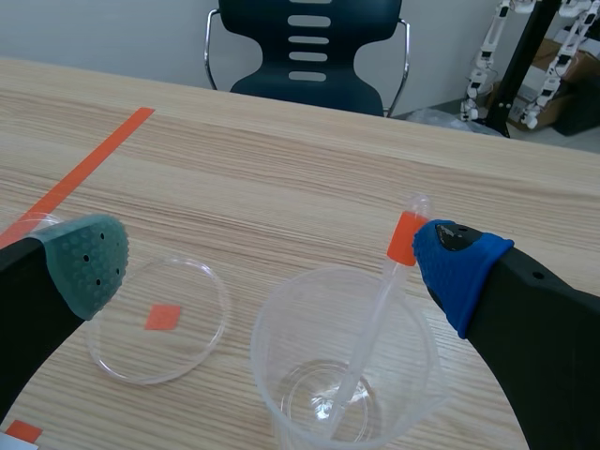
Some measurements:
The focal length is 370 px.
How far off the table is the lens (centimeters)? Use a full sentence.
The lens's height over the table is 23.8 centimeters.
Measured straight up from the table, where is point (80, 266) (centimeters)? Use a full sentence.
Point (80, 266) is 16.0 centimeters above the table.
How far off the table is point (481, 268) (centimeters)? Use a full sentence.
Measured up from the table, point (481, 268) is at 16.7 centimeters.
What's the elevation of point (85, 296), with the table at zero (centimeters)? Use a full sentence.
Point (85, 296) is 15.3 centimeters above the table.
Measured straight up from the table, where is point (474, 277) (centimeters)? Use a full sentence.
Relative to the table, the height of point (474, 277) is 16.3 centimeters.
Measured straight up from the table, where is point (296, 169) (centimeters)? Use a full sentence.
Point (296, 169) is 0.0 centimeters above the table.
